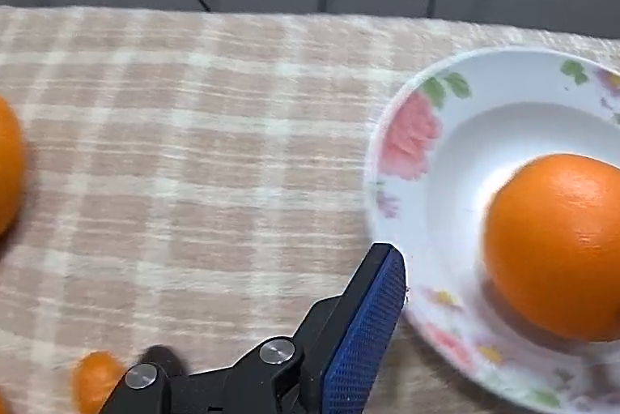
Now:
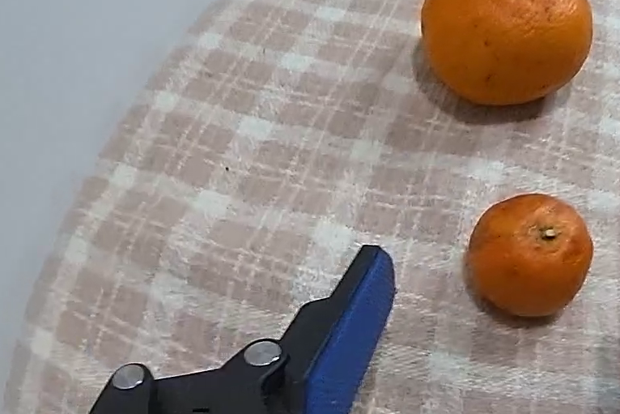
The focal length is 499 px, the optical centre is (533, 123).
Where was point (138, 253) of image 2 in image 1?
out of view
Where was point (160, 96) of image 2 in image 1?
out of view
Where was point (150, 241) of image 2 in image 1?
out of view
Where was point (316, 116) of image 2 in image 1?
out of view
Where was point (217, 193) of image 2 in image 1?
out of view
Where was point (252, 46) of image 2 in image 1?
out of view
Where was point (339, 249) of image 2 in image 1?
out of view
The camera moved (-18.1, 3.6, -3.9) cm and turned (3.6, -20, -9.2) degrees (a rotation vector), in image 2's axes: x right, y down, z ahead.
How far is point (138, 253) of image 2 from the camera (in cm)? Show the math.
Same point in image 1: out of view, so can't triangulate
Estimated depth ≈ 13.0 cm
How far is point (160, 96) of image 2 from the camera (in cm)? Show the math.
Same point in image 1: out of view, so can't triangulate
Estimated depth ≈ 17.5 cm
